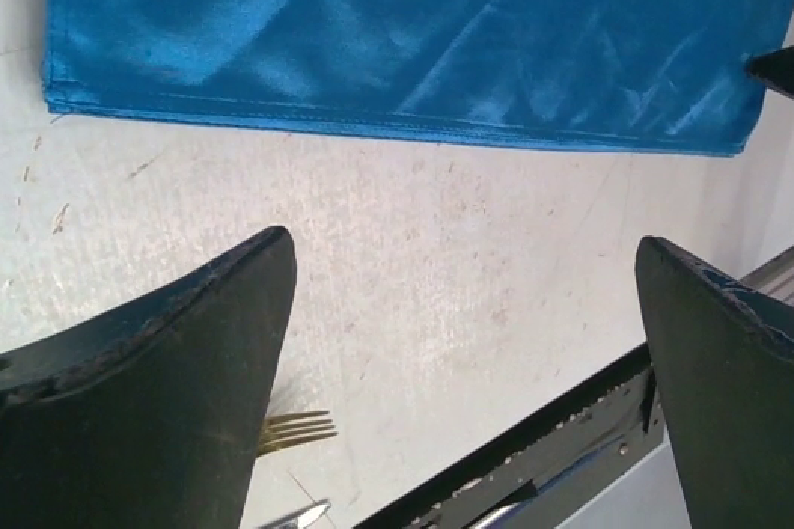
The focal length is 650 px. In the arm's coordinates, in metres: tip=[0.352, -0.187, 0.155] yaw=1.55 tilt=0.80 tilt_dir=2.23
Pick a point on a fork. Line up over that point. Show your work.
Fork: at (293, 430)
Going straight down, the gripper lands at: (234, 101)
Gap right in the image: about 0.004 m
Gap up in the image: about -0.172 m
Image right, in the arm's axes = (cos(yaw), sin(yaw)) = (cos(1.55), sin(1.55)) = (0.021, 1.000)
Image up, in the arm's axes = (-sin(yaw), cos(yaw)) = (-1.000, 0.021)
Move = gap right * image right + gap up * image up = 0.004 * (0.021, 1.000) + (-0.172) * (-1.000, 0.021) = (0.172, 0.000) m
New position = tip + move = (0.352, -0.187) + (0.172, 0.000) = (0.524, -0.187) m
Length of the move = sqrt(0.172^2 + 0.000^2) = 0.172 m
Lined up to begin with (within 0.02 m)? 0.172 >= 0.02, so no
